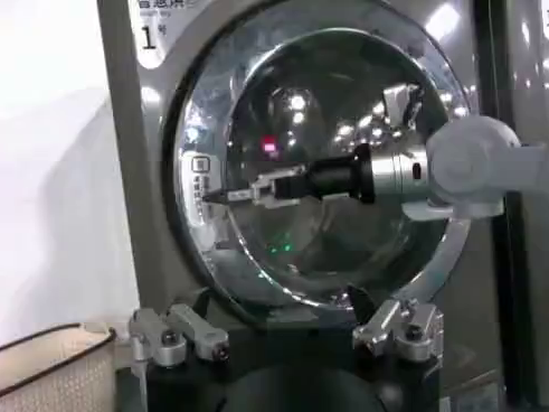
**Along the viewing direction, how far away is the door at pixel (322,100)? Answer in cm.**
61 centimetres.

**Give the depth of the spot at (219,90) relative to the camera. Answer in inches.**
21 inches.

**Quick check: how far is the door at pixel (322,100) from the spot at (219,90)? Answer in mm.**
182 millimetres.

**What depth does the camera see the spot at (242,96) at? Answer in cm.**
54 centimetres.

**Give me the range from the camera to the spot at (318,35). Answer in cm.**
56 centimetres.

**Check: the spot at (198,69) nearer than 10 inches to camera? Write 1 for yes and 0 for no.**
0

